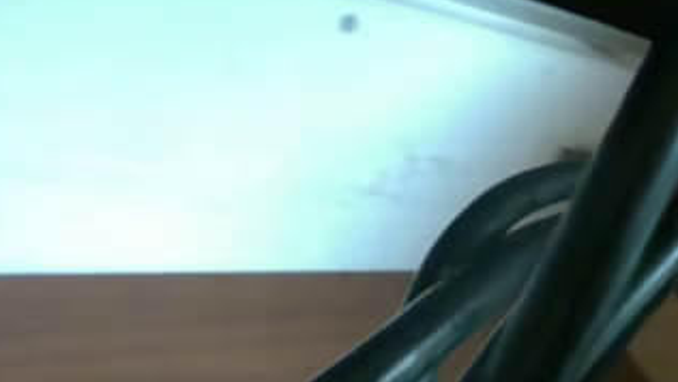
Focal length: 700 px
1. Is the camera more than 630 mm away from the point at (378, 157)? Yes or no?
yes
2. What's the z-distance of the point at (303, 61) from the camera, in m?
approx. 0.705 m
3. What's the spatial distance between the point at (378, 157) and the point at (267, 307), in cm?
approx. 21.8 cm
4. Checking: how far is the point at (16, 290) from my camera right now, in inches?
approx. 28.4 in
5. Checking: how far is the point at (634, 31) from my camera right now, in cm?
approx. 90.3 cm
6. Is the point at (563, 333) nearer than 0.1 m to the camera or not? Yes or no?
yes
